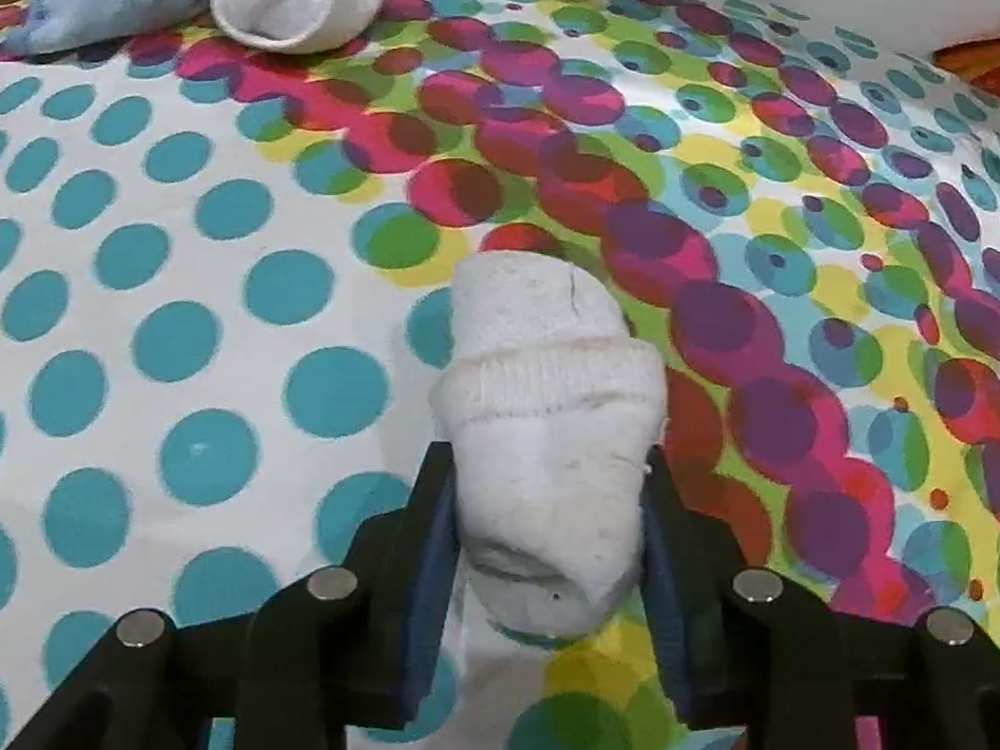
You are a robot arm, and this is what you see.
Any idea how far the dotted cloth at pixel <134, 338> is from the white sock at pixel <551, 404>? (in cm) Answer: approximately 11.2 centimetres
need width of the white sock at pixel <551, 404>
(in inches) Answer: approximately 1.3 inches
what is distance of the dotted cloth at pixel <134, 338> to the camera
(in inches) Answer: approximately 5.6 inches
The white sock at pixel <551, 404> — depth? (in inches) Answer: approximately 4.2 inches
